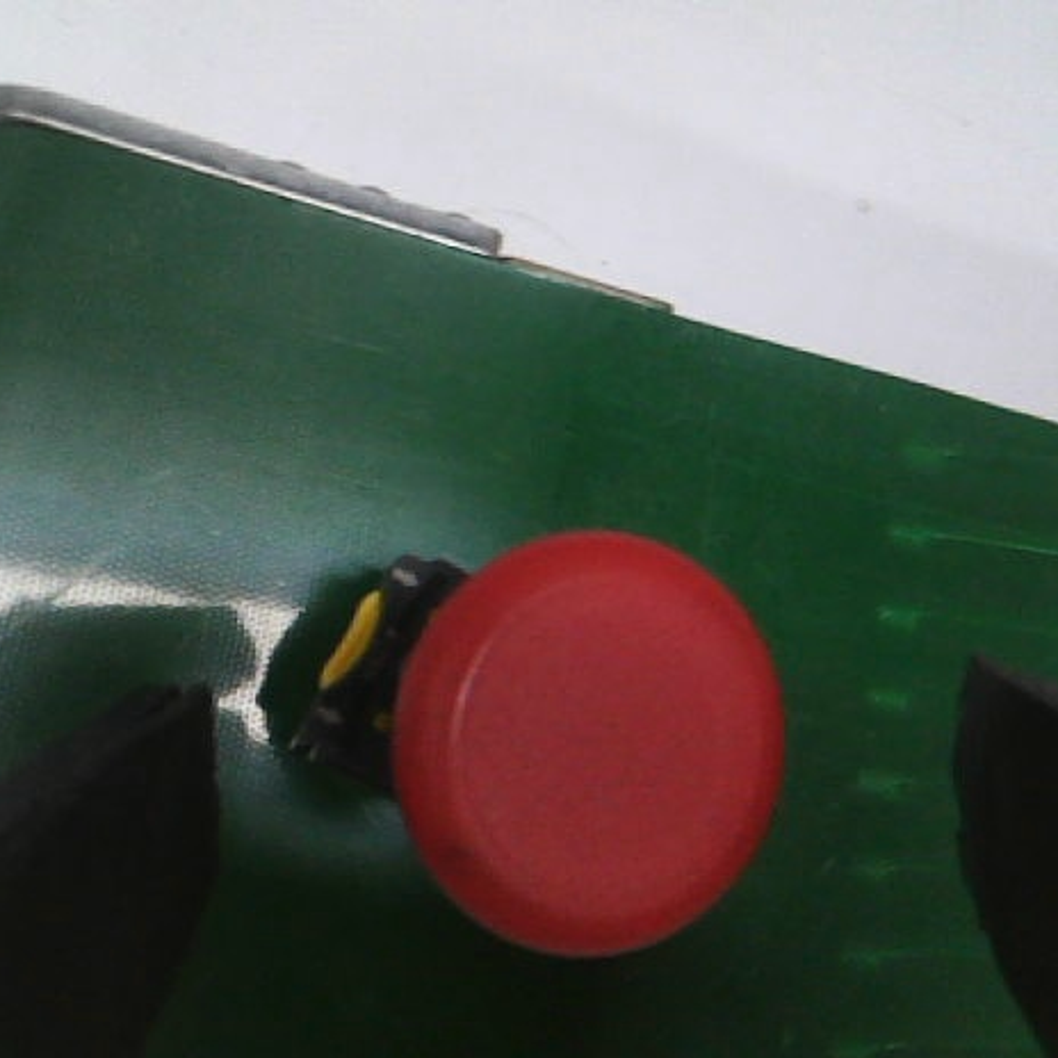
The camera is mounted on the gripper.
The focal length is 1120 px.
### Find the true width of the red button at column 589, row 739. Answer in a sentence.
The physical width of the red button at column 589, row 739 comes out to 40 millimeters.

